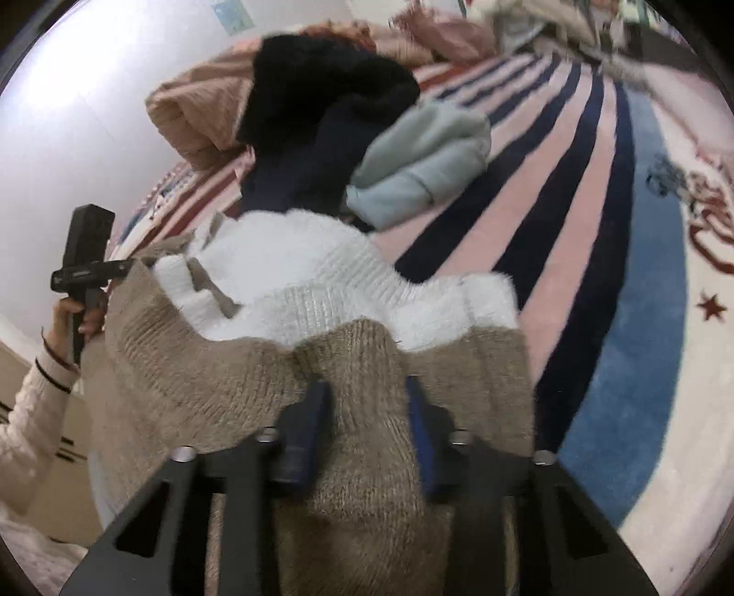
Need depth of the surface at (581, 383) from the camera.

118 mm.

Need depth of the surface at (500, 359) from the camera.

128 mm.

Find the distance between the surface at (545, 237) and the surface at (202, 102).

630 mm.

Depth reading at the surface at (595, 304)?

137 mm.

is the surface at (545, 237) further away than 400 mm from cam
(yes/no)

No.

